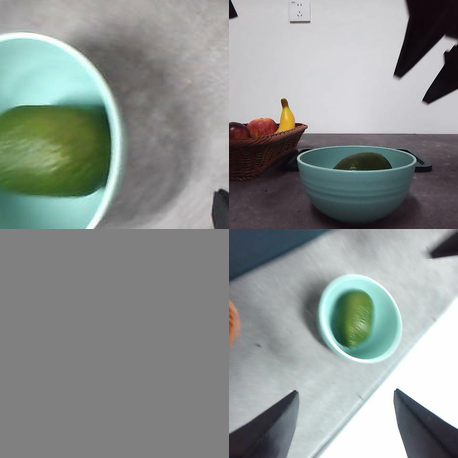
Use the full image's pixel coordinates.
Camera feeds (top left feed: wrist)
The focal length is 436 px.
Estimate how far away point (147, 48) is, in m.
0.259
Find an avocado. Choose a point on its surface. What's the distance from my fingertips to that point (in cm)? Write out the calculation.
Where the fingertips would meet: pixel (96, 205), depth ≈ 12.3 cm
Avocado: pixel (48, 150), depth ≈ 22.0 cm
Ahead = object depth - fingertip depth = 22.0 - 12.3 = 9.7 cm
Right of the fingertips ≈ -2.4 cm
Down from the fingertips ≈ -0.4 cm
Total distance = sqrt(ahead^2 + right^2 + down^2) = sqrt(9.7^2 + (-2.4)^2 + (-0.4)^2) = 10.0 cm
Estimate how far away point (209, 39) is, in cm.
24.6
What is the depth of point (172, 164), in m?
0.245
